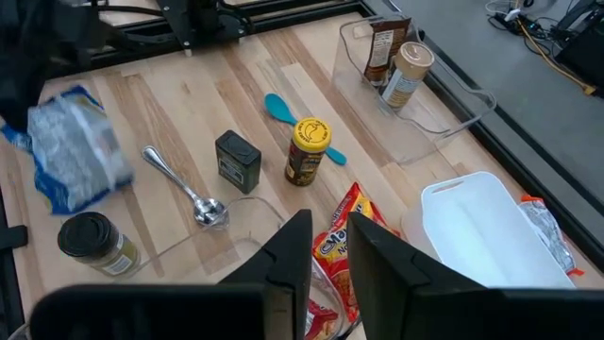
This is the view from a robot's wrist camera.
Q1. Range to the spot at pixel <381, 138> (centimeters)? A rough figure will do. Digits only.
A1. 55

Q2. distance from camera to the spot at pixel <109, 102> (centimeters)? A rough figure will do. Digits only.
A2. 49

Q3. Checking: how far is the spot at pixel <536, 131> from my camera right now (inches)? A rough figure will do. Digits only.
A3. 79

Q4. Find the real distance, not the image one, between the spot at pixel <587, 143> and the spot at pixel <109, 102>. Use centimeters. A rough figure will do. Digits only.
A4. 271

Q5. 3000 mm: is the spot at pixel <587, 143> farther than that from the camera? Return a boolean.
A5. False

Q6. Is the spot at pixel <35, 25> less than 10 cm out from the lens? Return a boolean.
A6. False

